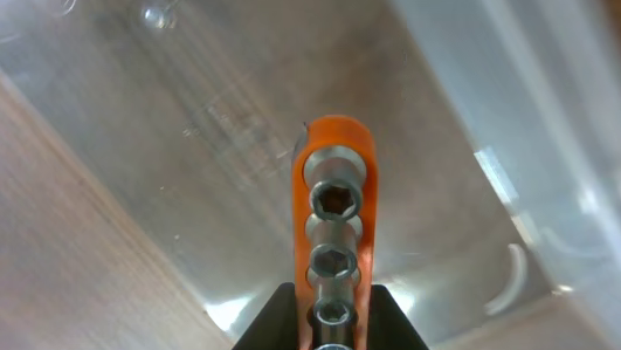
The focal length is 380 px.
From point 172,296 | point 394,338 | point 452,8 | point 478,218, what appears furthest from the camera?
point 172,296

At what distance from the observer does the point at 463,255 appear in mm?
178

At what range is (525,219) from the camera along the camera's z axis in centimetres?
16.7

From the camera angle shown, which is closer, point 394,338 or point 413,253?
point 394,338

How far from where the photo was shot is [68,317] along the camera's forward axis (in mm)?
227

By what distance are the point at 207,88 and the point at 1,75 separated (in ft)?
0.32

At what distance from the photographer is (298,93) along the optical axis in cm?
16.1

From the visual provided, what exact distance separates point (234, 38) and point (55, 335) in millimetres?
208

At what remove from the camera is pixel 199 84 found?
0.17 metres

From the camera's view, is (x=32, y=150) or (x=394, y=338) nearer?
(x=394, y=338)

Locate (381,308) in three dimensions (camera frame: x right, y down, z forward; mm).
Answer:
(15, 27, 78)

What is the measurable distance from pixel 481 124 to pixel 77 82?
0.18m

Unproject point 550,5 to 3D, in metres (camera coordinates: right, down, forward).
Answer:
(0.091, -0.064, 0.136)

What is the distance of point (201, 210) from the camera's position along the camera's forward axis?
7.42 inches

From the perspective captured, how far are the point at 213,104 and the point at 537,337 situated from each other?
0.20 metres

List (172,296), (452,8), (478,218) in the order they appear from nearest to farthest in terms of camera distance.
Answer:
(452,8)
(478,218)
(172,296)

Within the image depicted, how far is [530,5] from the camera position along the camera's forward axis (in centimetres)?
13.7

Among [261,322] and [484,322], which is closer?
[261,322]

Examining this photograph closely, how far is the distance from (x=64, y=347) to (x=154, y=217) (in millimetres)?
116

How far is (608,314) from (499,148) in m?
0.10

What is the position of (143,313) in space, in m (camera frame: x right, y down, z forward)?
(-0.093, 0.077, 0.218)

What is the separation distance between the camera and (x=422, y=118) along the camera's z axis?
158 mm

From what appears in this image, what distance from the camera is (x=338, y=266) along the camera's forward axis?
7.3 cm
